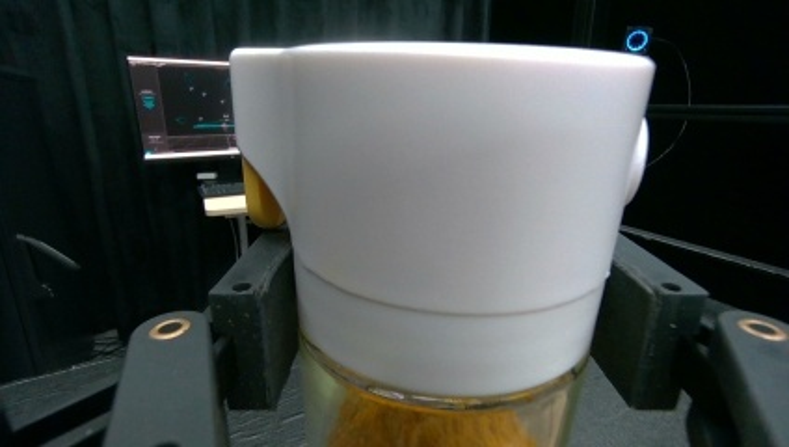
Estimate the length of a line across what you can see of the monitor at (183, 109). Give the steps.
Real size ~ 34.3 cm
Edges: (177, 60), (190, 159)
Apparent size = sqrt((190 - 177)**2 + (159 - 60)**2) = 100 px
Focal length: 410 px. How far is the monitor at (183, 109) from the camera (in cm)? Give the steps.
Depth = focal length * real size / apparent size = 410 * 34.3 / 100 = 140.6 cm
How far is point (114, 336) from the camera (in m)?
1.673
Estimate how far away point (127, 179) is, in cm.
156.3
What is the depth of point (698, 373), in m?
0.070
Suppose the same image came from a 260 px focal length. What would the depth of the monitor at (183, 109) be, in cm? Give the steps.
Depth = focal length * real size / apparent size = 260 * 34.3 / 100 = 89.2 cm
